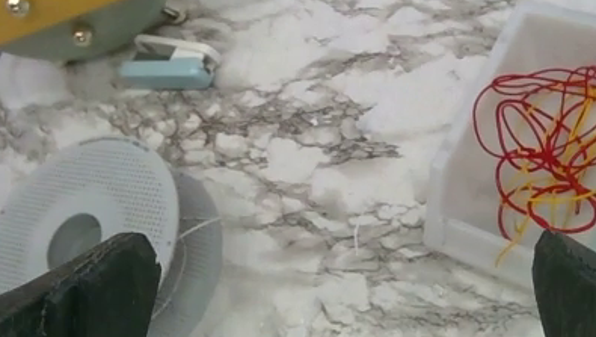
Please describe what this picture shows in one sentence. A marble-patterned surface holds a grey spool, a small light-blue and white object, part of a yellow and greenish-grey item, and a white tray of tangled red and yellow strands, with dark gripper fingers visible at the lower corners.
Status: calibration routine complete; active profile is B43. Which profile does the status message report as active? The active profile is B43.
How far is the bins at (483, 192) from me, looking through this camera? 18.8 inches
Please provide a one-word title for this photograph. Workbench
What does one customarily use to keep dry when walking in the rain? One customarily uses an umbrella or a raincoat to keep dry in the rain.
